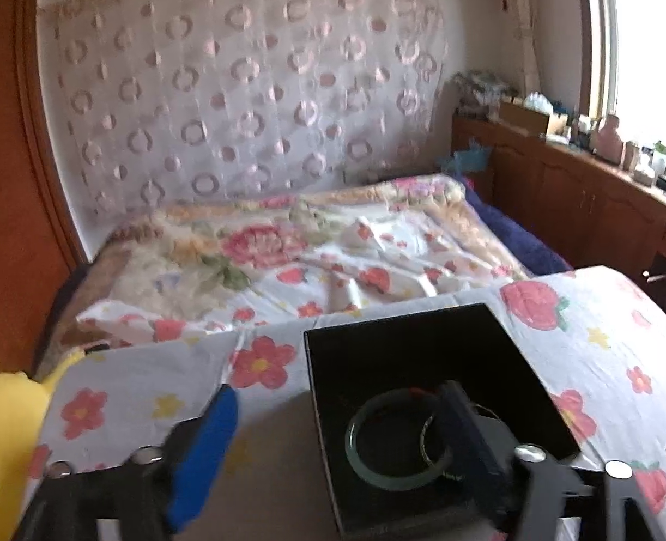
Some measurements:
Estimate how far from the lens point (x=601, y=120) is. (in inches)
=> 45.7 in
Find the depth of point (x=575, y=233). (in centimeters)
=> 122.3 cm
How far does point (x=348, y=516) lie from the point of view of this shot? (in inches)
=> 5.9 in
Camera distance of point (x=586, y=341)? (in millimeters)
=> 246 mm
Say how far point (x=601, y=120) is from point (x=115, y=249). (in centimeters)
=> 220.8 cm
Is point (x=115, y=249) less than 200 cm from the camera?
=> yes
